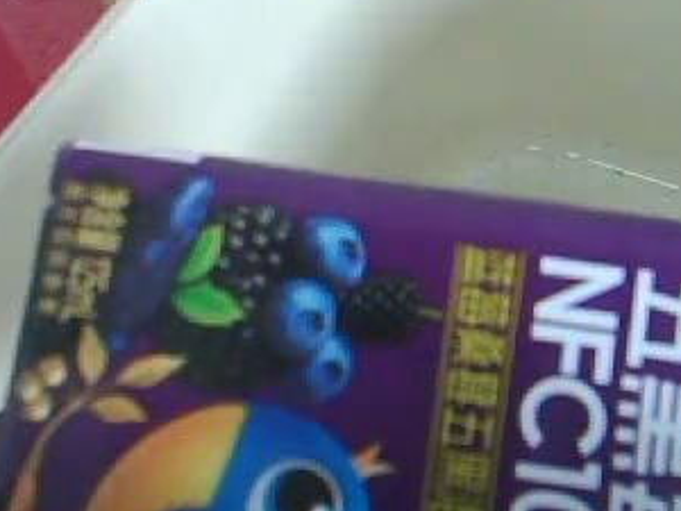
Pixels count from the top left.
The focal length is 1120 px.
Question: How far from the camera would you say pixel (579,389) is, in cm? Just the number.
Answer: 8.6

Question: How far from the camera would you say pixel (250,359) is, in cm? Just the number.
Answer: 9.1

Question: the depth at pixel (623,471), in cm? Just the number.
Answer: 8.4

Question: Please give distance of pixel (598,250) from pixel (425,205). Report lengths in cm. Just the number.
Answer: 1.4

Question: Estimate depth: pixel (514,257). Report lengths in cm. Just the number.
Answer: 8.8

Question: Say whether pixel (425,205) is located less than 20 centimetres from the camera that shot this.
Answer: Yes

